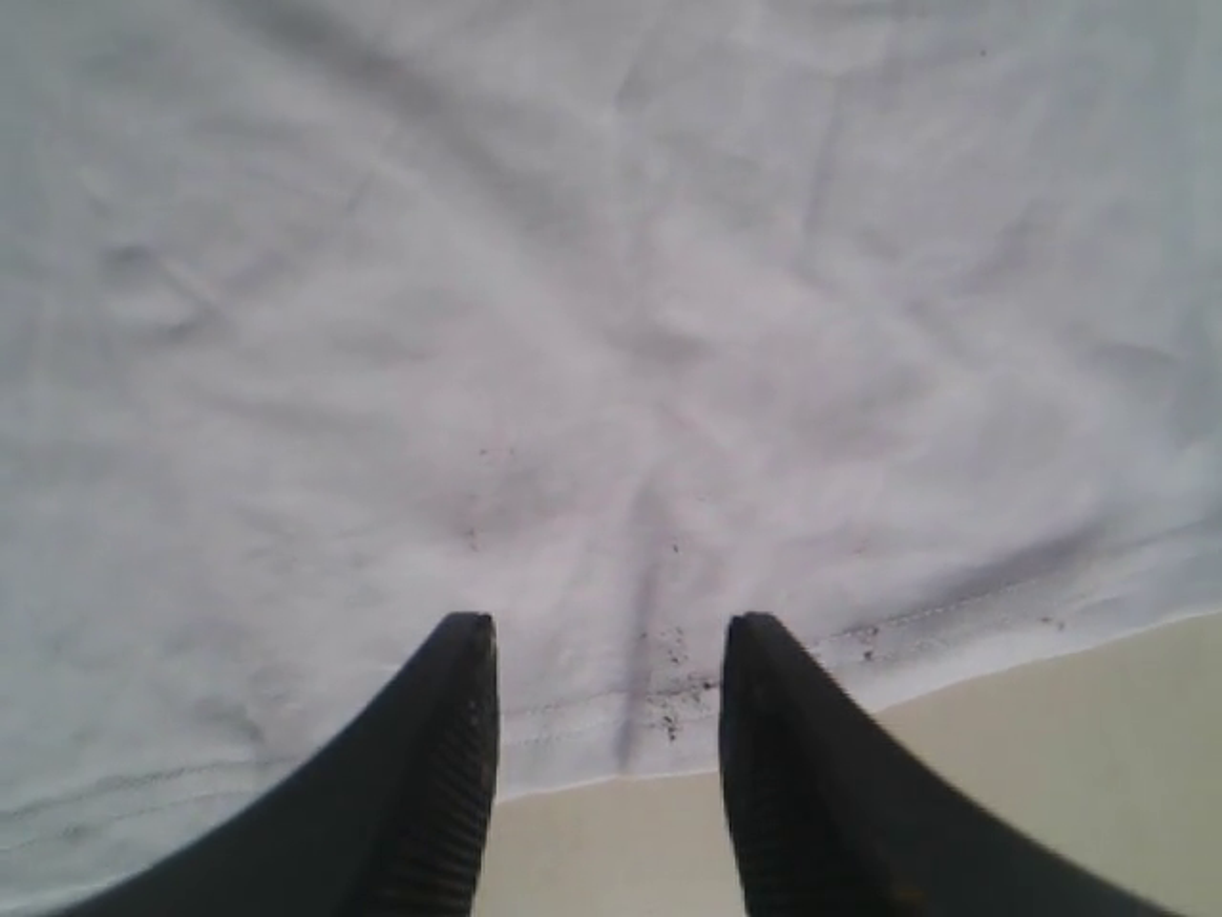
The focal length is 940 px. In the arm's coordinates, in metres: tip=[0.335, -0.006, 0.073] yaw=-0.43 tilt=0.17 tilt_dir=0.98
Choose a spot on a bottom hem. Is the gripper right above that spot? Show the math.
Bottom hem: at (917, 639)
Spot straight below the gripper: (588, 480)
Error right in the image ≈ 0.078 m
Error up in the image ≈ -0.038 m
Image right, in the arm's axes = (cos(yaw), sin(yaw)) = (cos(-0.43), sin(-0.43)) = (0.909, -0.417)
Image up, in the arm's axes = (-sin(yaw), cos(yaw)) = (0.417, 0.909)
Move = error right × image right + error up × image up = 0.078 × (0.909, -0.417) + (-0.038) × (0.417, 0.909) = (0.055, -0.067) m
Goal = tip + move = (0.335, -0.006) + (0.055, -0.067) = (0.390, -0.073) m
Distance to move = √(0.055² + (-0.067)²) = 0.087 m
Lined up (within 0.02 m)? 0.087 ≥ 0.02, so no
